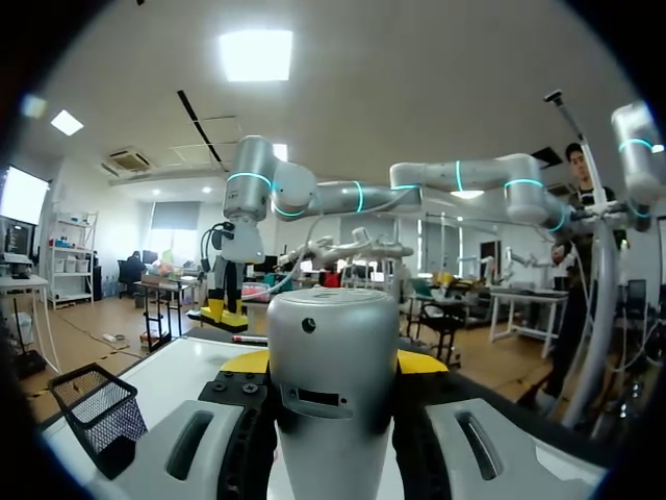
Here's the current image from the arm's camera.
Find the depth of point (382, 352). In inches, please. around 3.0 in
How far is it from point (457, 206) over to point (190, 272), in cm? around 595.0 cm
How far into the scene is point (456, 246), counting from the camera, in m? around 4.586 m
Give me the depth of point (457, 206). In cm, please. around 445.6 cm
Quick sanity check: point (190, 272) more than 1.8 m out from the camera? yes
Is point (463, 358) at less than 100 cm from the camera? no
